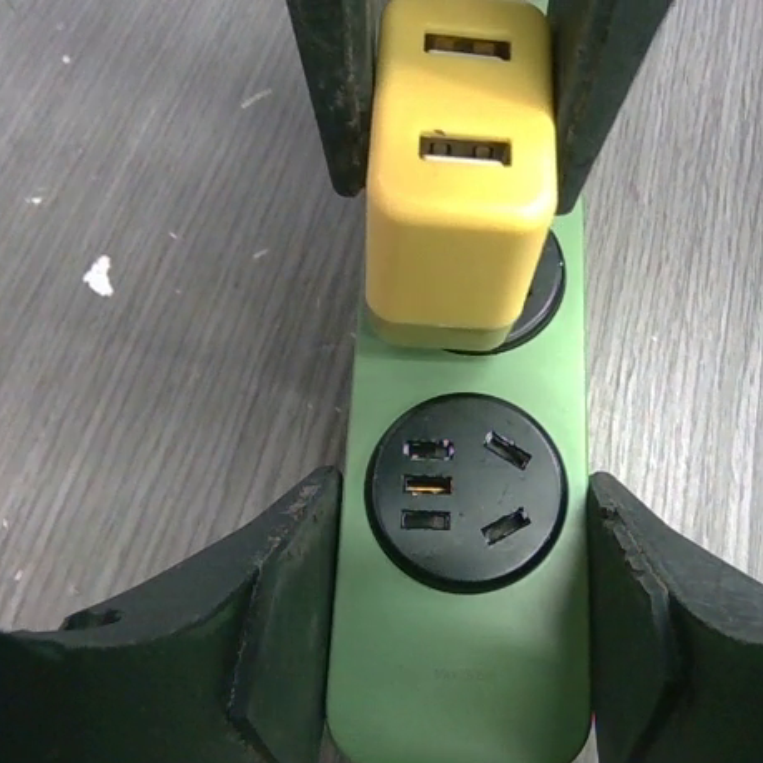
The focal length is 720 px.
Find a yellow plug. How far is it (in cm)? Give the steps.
Location: (462, 167)
Edges: (370, 171), (556, 177)
Span in pixels = √((556 - 370)² + (177 - 171)²) = 186 px
True span ≈ 2.5 cm
Distance from the camera = focal length × true span / span in pixels = 720 × 2.5 / 186 = 9.7 cm
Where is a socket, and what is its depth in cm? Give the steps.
Location: (467, 507)
Edges: (366, 492), (566, 492)
Span in pixels = 566 - 366 = 200 px
True span ≈ 3.5 cm
Distance from the camera = focal length × true span / span in pixels = 720 × 3.5 / 200 = 12.6 cm
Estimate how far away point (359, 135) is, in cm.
10.2
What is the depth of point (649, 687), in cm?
8.9
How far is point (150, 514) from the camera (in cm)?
15.2
